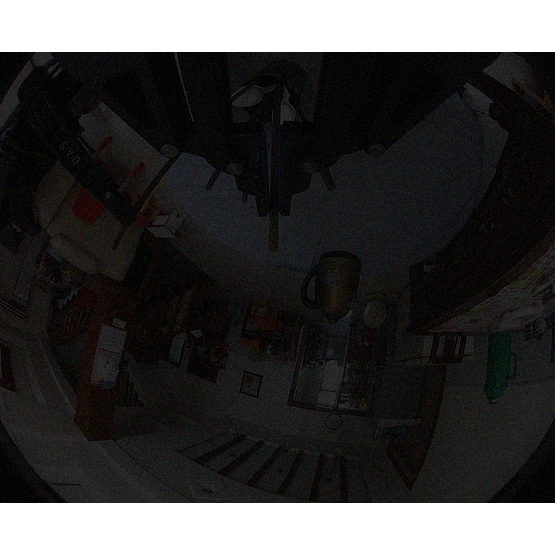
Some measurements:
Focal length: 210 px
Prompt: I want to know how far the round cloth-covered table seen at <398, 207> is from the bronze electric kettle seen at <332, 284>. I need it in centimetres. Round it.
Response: Approximately 32 cm.

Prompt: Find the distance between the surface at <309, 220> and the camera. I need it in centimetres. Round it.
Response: Approximately 60 cm.

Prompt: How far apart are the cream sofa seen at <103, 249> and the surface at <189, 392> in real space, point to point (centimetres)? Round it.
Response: Approximately 456 cm.

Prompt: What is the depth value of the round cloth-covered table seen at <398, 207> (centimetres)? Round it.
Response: Approximately 46 cm.

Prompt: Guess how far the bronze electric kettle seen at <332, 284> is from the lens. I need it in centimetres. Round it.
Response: Approximately 67 cm.

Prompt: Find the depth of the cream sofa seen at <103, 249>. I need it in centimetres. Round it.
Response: Approximately 133 cm.

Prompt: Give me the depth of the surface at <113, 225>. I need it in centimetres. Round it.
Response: Approximately 140 cm.

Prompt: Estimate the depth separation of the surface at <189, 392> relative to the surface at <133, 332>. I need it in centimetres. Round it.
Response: Approximately 132 cm.

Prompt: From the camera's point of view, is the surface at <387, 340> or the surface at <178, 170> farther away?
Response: The surface at <387, 340>.

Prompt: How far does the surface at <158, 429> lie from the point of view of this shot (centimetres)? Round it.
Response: Approximately 239 cm.

